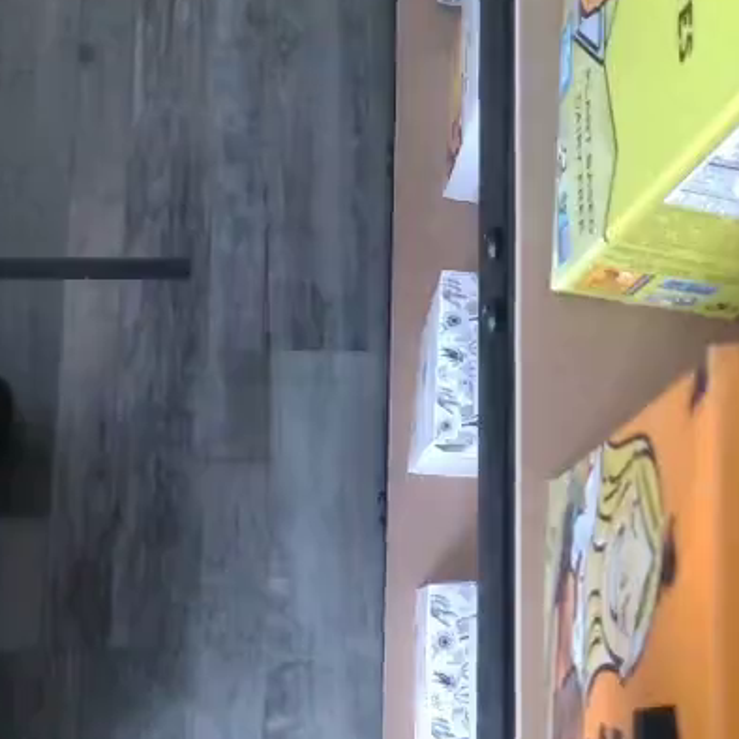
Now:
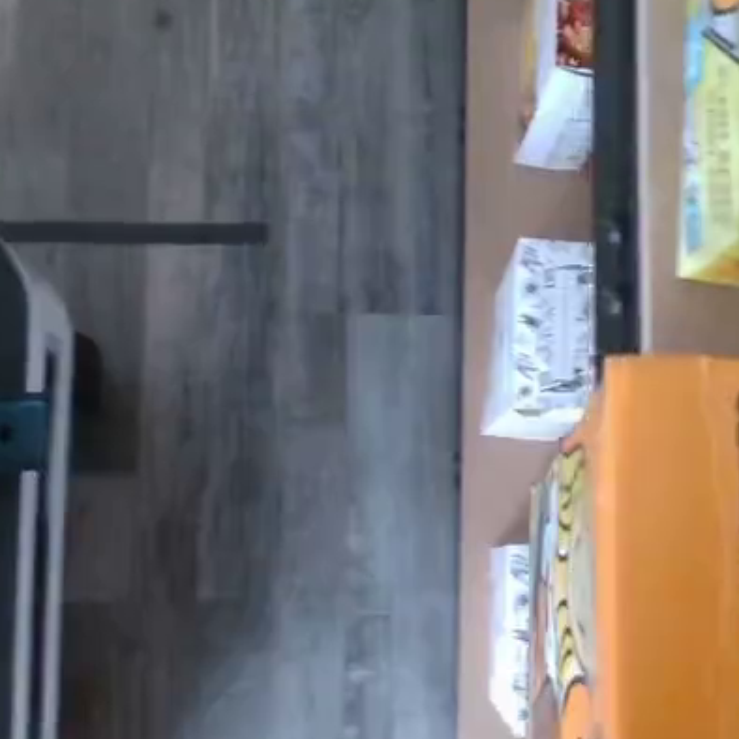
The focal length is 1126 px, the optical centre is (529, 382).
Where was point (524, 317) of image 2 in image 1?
[446, 351]
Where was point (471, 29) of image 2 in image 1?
[399, 64]
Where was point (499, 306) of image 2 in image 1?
[424, 341]
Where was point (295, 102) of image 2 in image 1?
[221, 136]
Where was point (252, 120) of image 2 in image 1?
[175, 154]
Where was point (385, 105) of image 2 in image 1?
[313, 141]
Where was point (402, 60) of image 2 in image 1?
[330, 96]
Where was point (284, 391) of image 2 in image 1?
[205, 429]
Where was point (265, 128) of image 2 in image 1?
[189, 162]
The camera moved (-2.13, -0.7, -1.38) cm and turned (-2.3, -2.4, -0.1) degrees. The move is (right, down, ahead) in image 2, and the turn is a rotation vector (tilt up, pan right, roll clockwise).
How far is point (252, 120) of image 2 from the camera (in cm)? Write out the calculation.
In image 1: (175, 154)
Lens distortion: small
With the camera's turn undone = (175, 154) rotated by (2.3, 2.4, 0.1) degrees = (224, 109)
Shift in x = 224 − 252 = -28 px
Pixels from centre = 224 − 529 = -305 px
Depth = (focal length × move right − pixels from centre × move ahead) ÷ shift = (1126 × (-2.13) − (-305) × (-1.38)) ÷ (-28) = (-2398.38 − 420.9) ÷ (-28) = -2819.28 ÷ (-28) = 100.7 cm
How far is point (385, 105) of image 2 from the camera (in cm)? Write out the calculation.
In image 1: (313, 141)
Lens distortion: small
With the camera's turn undone = (313, 141) rotated by (2.3, 2.4, 0.1) degrees = (360, 95)
Shift in x = 360 − 385 = -25 px
Pixels from centre = 360 − 529 = -169 px
Depth = (focal length × move right − pixels from centre × move ahead) ÷ shift = (1126 × (-2.13) − (-169) × (-1.38)) ÷ (-25) = (-2398.38 − 233.22) ÷ (-25) = -2631.6 ÷ (-25) = 105.3 cm
